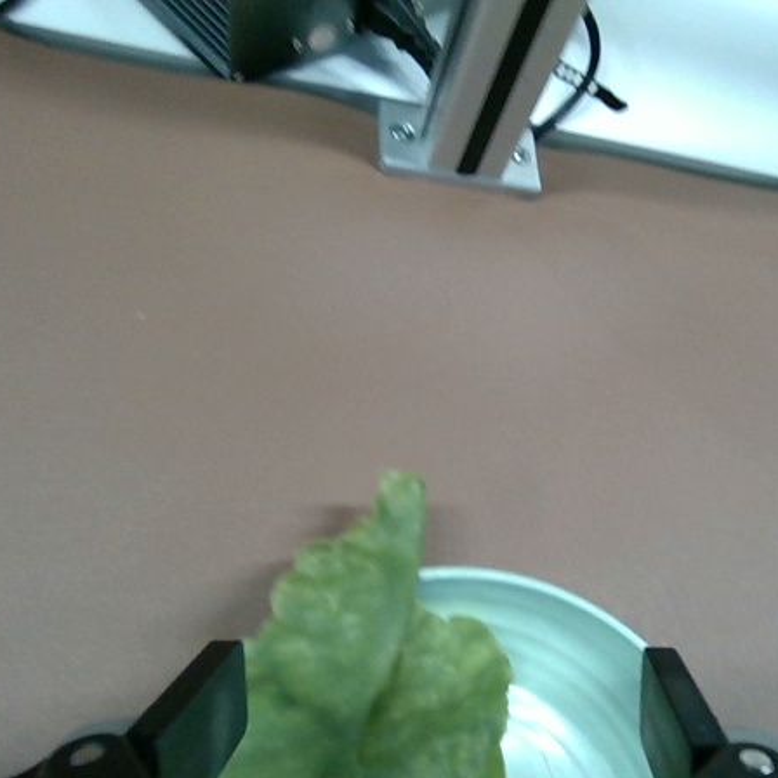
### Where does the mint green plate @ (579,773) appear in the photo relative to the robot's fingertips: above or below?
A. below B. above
A

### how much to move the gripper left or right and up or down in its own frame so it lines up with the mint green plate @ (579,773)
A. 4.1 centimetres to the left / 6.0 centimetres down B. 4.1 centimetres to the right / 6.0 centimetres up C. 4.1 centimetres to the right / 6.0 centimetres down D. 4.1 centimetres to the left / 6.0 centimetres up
C

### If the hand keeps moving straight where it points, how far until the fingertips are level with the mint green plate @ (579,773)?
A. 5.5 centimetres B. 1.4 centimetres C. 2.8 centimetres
A

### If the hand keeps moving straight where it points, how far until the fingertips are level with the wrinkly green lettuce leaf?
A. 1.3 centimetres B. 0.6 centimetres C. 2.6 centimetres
C

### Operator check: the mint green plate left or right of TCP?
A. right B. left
A

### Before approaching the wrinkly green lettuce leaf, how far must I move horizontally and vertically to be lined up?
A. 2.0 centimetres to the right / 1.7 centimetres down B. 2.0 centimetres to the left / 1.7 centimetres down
B

